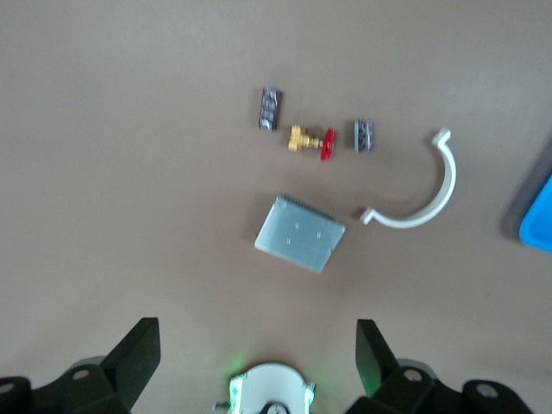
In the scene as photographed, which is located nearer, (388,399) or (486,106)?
(388,399)

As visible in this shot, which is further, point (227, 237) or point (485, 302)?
point (485, 302)

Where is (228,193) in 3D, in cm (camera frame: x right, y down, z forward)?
(-9.0, -3.0, 59.4)

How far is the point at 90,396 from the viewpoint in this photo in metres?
0.10

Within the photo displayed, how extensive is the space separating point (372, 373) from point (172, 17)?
1.797 feet

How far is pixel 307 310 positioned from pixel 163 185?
37.3 centimetres

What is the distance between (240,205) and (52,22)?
40.1 cm

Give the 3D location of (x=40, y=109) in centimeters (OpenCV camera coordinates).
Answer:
(-39.3, -16.6, 54.6)

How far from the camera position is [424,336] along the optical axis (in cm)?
70.1

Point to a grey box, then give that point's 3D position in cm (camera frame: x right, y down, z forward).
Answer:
[300,235], at (3.8, 4.2, 57.9)

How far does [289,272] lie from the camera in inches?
25.56

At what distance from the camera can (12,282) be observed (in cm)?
66.2

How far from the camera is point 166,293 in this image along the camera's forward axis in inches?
26.37

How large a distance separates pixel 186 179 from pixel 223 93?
16.1 centimetres

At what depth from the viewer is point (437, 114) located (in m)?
0.54

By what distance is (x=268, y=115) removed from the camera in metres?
0.52

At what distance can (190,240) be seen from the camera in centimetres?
62.7

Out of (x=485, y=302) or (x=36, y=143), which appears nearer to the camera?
(x=36, y=143)
